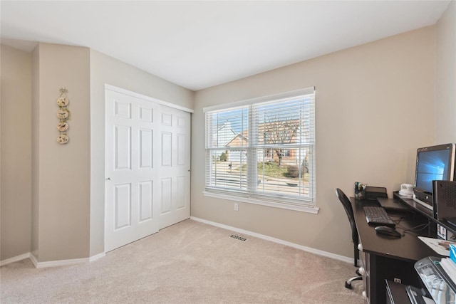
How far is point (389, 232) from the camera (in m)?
1.264
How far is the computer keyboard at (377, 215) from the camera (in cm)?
151.6
